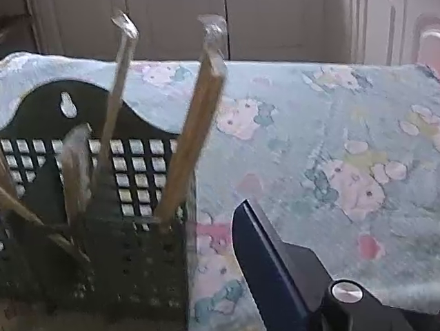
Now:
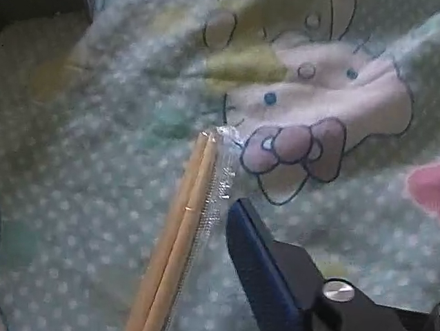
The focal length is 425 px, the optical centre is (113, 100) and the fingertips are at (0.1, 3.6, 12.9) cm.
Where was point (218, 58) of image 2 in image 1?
out of view
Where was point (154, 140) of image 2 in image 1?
out of view
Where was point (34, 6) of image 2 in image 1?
[144, 312]
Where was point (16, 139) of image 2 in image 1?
out of view
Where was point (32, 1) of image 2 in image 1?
[143, 309]
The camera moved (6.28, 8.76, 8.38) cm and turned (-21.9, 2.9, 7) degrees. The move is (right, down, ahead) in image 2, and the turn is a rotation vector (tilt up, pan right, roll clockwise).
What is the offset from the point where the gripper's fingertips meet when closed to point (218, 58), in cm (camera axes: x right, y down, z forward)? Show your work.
Match in image 1: out of view, so can't triangulate
Depth ~ 18.4 cm
Right of the camera ~ 4.7 cm
Down from the camera ~ -1.9 cm
Offset = (right, down, depth) - fingertips = (4.7, -1.9, 18.4) - (0.1, 3.6, 12.9) = (4.6, -5.5, 5.5) cm
If I closed now, would that point be between the fingertips? no
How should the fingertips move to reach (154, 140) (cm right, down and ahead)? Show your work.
Match in image 1: out of view, so can't triangulate
Depth ~ 16.7 cm
Right of the camera = (x - centre x) * depth / focal length = (154 - 113) * 16.7 / 425 = 1.6 cm
Down from the camera = (y - centre y) * depth / focal length = (140 - 100) * 16.7 / 425 = 1.6 cm
Offset = (right, down, depth) - fingertips = (1.6, 1.6, 16.7) - (0.1, 3.6, 12.9) = (1.5, -2.0, 3.8) cm
If I closed now, would that point be between the fingertips? no
